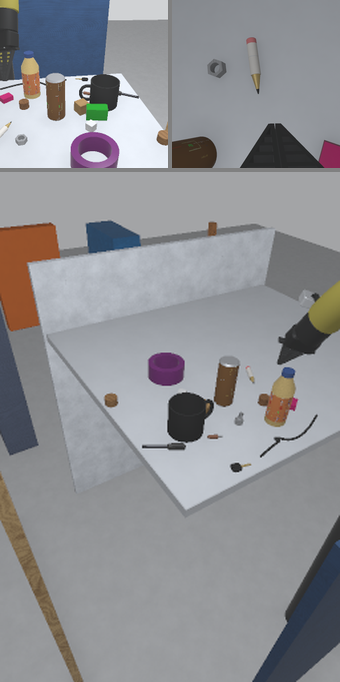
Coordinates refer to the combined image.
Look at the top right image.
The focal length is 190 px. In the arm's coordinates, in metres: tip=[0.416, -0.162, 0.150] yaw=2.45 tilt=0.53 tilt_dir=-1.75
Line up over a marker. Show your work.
Marker: pixel (254, 61)
Going straight down, the gripper lands at: (290, 122)
Gap right in the picture ≈ -0.048 m
Gap up in the picture ≈ 0.089 m
Picture right, in the arm's axes = (cos(yaw), sin(yaw)) = (cos(2.45), sin(2.45)) = (-0.770, 0.638)
Picture up, in the arm's axes = (-sin(yaw), cos(yaw)) = (-0.638, -0.770)
Move = gap right · picture right + gap up · picture up = -0.048 · (-0.770, 0.638) + 0.089 · (-0.638, -0.770) = (-0.020, -0.099) m
Target = tip + move = (0.416, -0.162) + (-0.020, -0.099) = (0.396, -0.261) m
Length of the move = √((-0.020)² + (-0.099)²) = 0.101 m
Already lined up (within 0.02 m)? 0.101 ≥ 0.02, so no
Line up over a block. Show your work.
Block: pixel (332, 155)
Going straight down, the gripper lands at: (290, 122)
Gap right in the picture ≈ 0.051 m
Gap up in the picture ≈ -0.038 m
Picture right, in the arm's axes = (cos(yaw), sin(yaw)) = (cos(2.45), sin(2.45)) = (-0.770, 0.638)
Picture up, in the arm's axes = (-sin(yaw), cos(yaw)) = (-0.638, -0.770)
Move = gap right · picture right + gap up · picture up = 0.051 · (-0.770, 0.638) + (-0.038) · (-0.638, -0.770) = (-0.015, 0.062) m
Target = tip + move = (0.416, -0.162) + (-0.015, 0.062) = (0.401, -0.100) m
Length of the move = √((-0.015)² + 0.062²) = 0.064 m
Already lined up (within 0.02 m)? 0.064 ≥ 0.02, so no
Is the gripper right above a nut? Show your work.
Nut: pixel (213, 66)
Going straight down, the gripper lands at: (290, 122)
Gap right in the picture ≈ -0.120 m
Gap up in the picture ≈ 0.090 m
Picture right, in the arm's axes = (cos(yaw), sin(yaw)) = (cos(2.45), sin(2.45)) = (-0.770, 0.638)
Picture up, in the arm's axes = (-sin(yaw), cos(yaw)) = (-0.638, -0.770)
Move = gap right · picture right + gap up · picture up = -0.120 · (-0.770, 0.638) + 0.090 · (-0.638, -0.770) = (0.035, -0.146) m
Target = tip + move = (0.416, -0.162) + (0.035, -0.146) = (0.451, -0.308) m
Length of the move = √(0.035² + (-0.146)²) = 0.150 m
Lined up (within 0.02 m)? 0.150 ≥ 0.02, so no
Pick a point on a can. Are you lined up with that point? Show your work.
Can: pixel (184, 154)
Going straight down, the gripper lands at: (290, 122)
Gap right in the picture ≈ -0.116 m
Gap up in the picture ≈ -0.032 m
Picture right, in the arm's axes = (cos(yaw), sin(yaw)) = (cos(2.45), sin(2.45)) = (-0.770, 0.638)
Picture up, in the arm's axes = (-sin(yaw), cos(yaw)) = (-0.638, -0.770)
Move = gap right · picture right + gap up · picture up = -0.116 · (-0.770, 0.638) + (-0.032) · (-0.638, -0.770) = (0.110, -0.049) m
Target = tip + move = (0.416, -0.162) + (0.110, -0.049) = (0.526, -0.211) m
Length of the move = √(0.110² + (-0.049)²) = 0.120 m
Lined up (within 0.02 m)? 0.120 ≥ 0.02, so no
